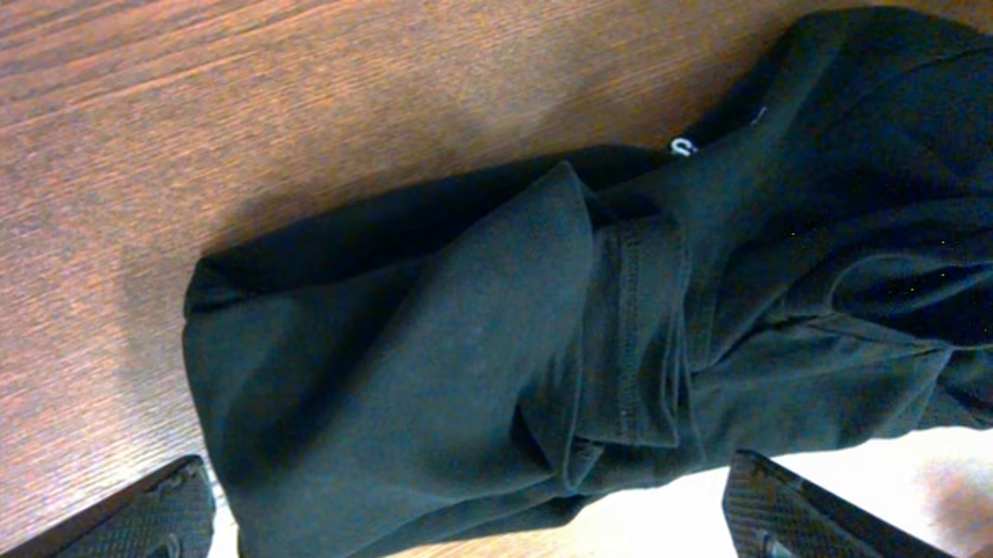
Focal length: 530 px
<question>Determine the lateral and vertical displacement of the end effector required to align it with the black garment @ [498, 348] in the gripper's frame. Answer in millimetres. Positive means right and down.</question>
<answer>[9, 23]</answer>
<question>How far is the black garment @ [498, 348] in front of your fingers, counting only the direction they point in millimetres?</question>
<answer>83</answer>
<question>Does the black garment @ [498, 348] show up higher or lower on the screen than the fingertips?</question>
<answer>higher</answer>
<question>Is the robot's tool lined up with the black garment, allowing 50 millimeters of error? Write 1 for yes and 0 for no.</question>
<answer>1</answer>
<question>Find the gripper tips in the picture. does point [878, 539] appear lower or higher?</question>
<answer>lower</answer>
